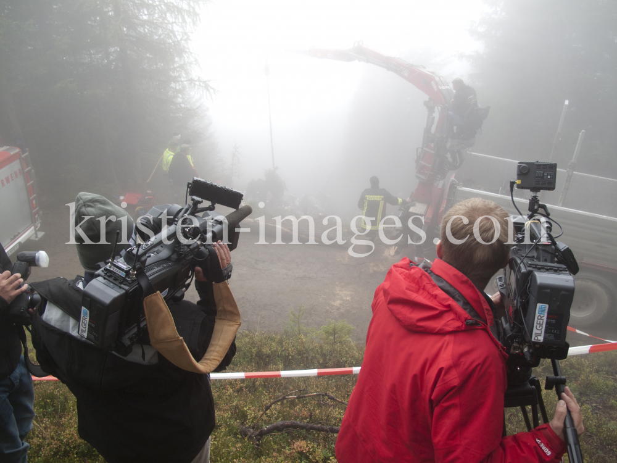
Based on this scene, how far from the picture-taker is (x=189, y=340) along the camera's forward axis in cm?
140

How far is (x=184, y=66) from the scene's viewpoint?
37.6ft

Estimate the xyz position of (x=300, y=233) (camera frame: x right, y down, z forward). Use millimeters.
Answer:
(-222, 41, 9055)

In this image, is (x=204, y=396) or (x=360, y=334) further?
(x=360, y=334)

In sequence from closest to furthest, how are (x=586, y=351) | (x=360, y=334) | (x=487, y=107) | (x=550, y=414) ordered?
(x=550, y=414), (x=586, y=351), (x=360, y=334), (x=487, y=107)

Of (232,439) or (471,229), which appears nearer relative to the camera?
(471,229)

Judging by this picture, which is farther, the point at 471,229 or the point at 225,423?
the point at 225,423

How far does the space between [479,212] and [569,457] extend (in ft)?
2.73

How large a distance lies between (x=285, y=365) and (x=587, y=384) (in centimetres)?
337

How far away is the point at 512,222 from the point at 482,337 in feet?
1.74

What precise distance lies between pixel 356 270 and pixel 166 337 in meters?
6.58

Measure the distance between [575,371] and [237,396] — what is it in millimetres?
3936

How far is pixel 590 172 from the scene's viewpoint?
36.9 ft

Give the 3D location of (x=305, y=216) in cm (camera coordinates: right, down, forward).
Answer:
(-11, -46, 1085)

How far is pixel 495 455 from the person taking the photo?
1.06m

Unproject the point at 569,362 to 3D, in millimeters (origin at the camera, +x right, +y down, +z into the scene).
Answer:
(3223, 1617, 4184)

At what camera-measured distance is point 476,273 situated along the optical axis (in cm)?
130

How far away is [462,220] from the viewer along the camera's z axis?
1322 mm

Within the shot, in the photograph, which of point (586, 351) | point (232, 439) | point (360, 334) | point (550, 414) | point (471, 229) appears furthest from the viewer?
point (360, 334)

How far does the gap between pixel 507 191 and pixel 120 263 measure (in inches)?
336

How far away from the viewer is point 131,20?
1016 cm

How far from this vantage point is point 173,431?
146 cm

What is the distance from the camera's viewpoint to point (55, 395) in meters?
3.08
